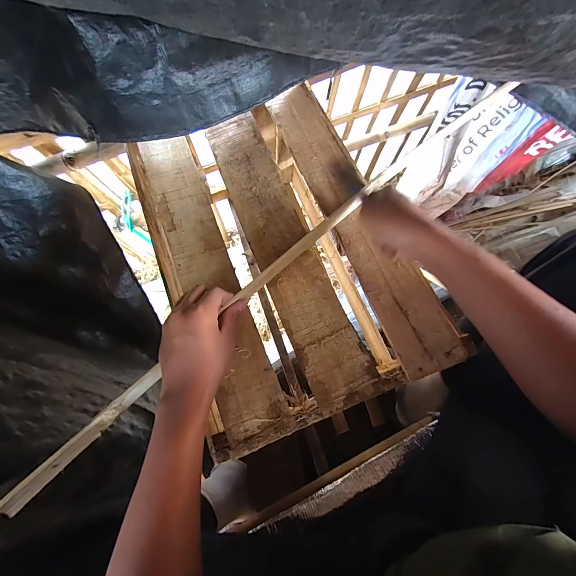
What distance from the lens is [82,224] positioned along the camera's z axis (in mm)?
607

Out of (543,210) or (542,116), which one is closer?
(542,116)

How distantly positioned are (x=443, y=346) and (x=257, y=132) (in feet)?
1.407

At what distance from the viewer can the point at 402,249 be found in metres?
0.365

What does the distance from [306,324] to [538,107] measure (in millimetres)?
746

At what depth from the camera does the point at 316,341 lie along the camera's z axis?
40.9 centimetres

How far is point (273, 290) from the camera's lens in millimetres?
436

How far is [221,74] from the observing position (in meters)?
0.461

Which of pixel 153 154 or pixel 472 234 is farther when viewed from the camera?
pixel 472 234

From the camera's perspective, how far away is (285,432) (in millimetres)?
360

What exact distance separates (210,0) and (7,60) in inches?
14.90

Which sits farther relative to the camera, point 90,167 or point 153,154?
point 90,167

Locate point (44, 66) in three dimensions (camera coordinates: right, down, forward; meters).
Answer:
(-0.333, -0.303, 0.426)

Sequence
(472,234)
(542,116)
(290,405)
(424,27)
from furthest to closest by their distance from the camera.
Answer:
(472,234) > (542,116) > (290,405) > (424,27)

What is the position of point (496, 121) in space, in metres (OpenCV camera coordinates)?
(0.495, -0.395, 0.736)

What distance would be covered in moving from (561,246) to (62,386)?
723mm

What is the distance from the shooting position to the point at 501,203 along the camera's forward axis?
1181 mm

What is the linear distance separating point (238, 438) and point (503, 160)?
95.8 centimetres

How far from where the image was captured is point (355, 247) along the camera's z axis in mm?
452

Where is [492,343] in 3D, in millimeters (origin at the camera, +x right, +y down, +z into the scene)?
(213, 58, 327)

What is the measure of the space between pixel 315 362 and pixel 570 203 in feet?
4.217

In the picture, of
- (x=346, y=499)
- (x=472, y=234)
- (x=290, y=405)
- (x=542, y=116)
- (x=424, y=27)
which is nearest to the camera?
(x=424, y=27)

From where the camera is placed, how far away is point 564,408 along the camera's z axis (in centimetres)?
28.2
